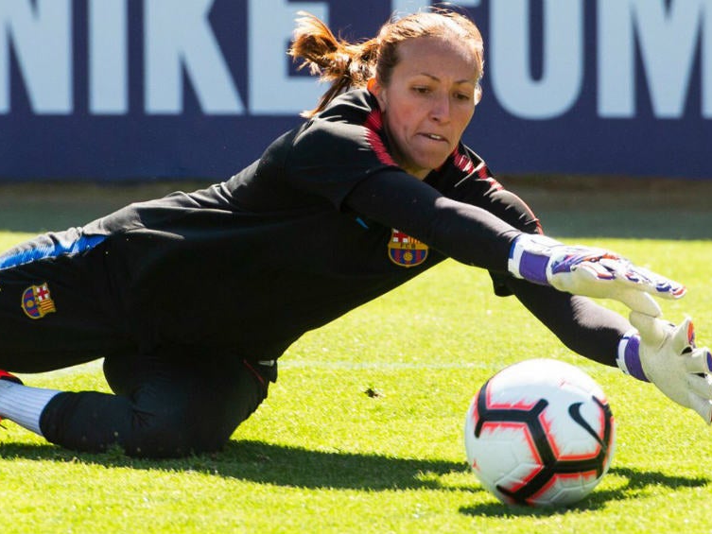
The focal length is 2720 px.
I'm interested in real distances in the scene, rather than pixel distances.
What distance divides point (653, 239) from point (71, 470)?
44.2ft

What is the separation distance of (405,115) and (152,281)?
113 centimetres

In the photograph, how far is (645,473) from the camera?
8359 mm

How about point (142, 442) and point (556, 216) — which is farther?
point (556, 216)

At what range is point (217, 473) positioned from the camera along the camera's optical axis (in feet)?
27.3

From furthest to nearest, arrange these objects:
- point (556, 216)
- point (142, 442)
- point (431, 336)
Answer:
point (556, 216) → point (431, 336) → point (142, 442)

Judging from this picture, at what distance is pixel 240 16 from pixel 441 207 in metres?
16.7

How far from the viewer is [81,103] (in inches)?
961

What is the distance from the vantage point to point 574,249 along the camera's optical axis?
7.39 metres

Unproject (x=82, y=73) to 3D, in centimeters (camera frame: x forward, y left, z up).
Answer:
(2434, 245, 173)

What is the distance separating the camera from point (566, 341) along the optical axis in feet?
29.2

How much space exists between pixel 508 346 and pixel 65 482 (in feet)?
17.3

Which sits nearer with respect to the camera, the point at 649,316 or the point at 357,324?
the point at 649,316

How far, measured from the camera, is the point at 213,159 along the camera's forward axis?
2440 centimetres

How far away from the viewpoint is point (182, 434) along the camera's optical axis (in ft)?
28.6

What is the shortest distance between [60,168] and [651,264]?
775 centimetres

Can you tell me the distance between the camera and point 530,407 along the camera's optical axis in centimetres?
763

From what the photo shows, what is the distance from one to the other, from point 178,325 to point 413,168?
106 cm

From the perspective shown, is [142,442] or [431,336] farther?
[431,336]

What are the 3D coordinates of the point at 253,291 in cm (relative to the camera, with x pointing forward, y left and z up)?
(902, 34, -8)

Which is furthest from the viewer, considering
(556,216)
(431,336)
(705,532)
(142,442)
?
(556,216)

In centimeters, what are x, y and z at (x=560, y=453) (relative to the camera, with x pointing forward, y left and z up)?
(745, -56, -51)

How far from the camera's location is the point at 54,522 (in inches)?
280
